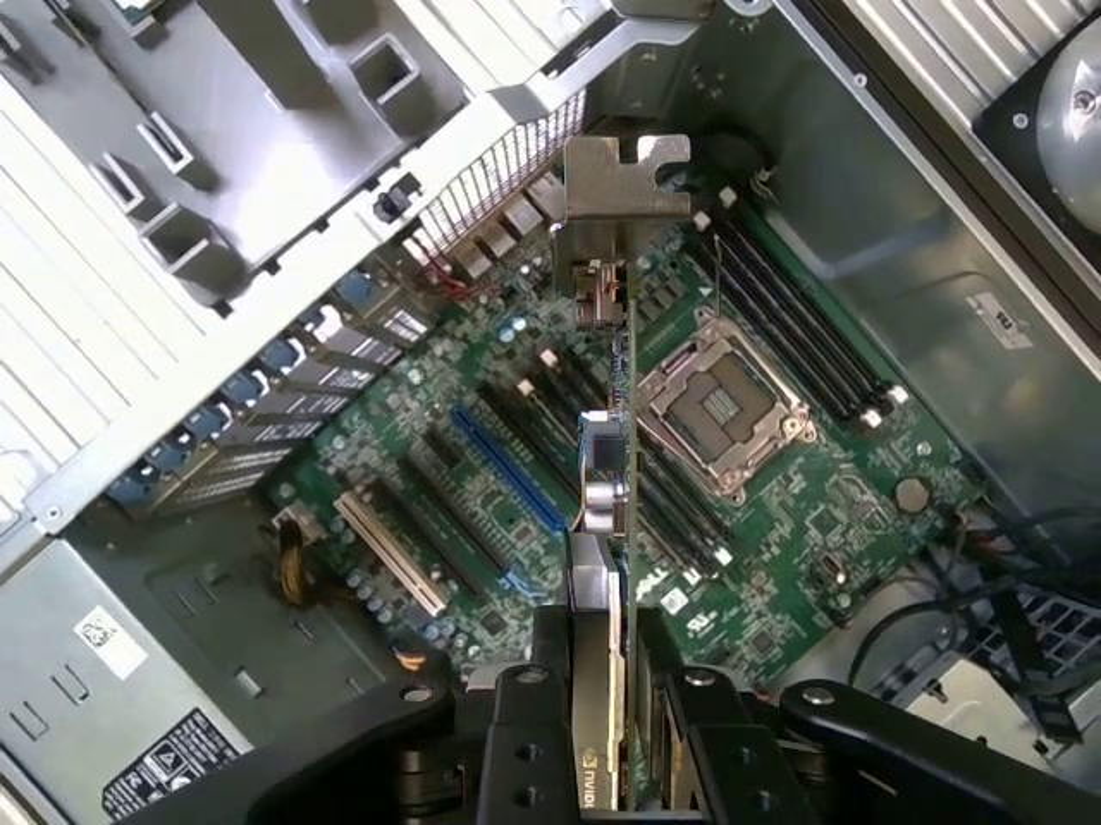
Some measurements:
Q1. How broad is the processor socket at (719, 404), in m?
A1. about 0.08 m

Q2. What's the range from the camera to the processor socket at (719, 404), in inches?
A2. about 15 in

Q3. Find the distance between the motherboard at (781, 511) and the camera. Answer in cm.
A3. about 39 cm

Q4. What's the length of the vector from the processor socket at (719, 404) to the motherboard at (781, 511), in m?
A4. about 0.07 m

